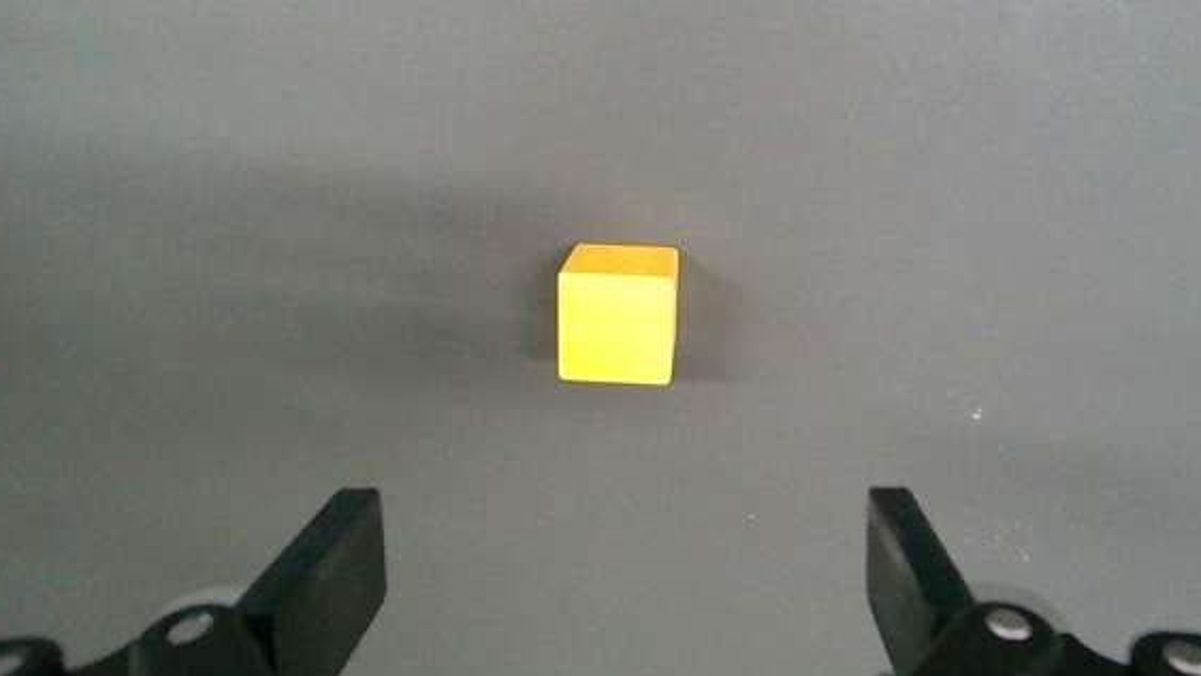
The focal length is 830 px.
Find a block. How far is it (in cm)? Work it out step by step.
Position in the image: (617, 314)
Opposite edges: (617, 244), (617, 384)
Apparent span = 384 - 244 = 140 px
Physical span ≈ 6.6 cm
Distance = focal length × physical span / apparent span = 830 × 6.6 / 140 = 39.1 cm
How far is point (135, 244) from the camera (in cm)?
41.1
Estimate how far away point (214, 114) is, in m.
0.394
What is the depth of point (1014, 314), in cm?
40.1
